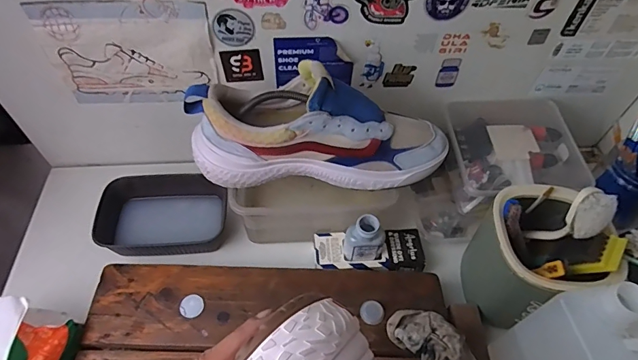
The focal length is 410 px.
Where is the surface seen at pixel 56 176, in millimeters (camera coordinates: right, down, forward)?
(-413, -5, 646)

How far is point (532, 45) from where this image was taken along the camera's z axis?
0.536 metres

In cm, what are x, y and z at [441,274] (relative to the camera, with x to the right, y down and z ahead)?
(16.5, 12.8, 55.5)

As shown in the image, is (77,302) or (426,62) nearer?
(426,62)

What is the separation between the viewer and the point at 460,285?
0.541 meters

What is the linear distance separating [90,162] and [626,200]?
0.813 meters

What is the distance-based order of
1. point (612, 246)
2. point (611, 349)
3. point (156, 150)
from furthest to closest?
1. point (156, 150)
2. point (612, 246)
3. point (611, 349)

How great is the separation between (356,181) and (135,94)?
31.6 centimetres

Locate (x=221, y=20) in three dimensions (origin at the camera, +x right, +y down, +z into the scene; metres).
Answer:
(-0.111, -0.181, 0.475)

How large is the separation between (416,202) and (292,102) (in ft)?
0.771

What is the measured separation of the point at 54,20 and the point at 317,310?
45.2 centimetres

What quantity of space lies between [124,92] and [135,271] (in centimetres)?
23.5

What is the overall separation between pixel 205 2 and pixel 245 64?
9.1cm

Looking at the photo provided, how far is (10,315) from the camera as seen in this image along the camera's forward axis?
0.408m

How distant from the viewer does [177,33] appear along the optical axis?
48.2cm

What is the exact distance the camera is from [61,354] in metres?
0.438

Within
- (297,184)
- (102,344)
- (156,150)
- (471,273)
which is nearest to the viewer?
(102,344)

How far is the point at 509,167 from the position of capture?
553 mm

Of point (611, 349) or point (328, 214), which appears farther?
point (328, 214)

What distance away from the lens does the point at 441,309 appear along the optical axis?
0.485 meters

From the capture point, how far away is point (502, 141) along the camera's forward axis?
558 millimetres

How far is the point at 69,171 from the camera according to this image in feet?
2.157

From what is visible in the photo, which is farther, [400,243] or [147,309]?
[400,243]
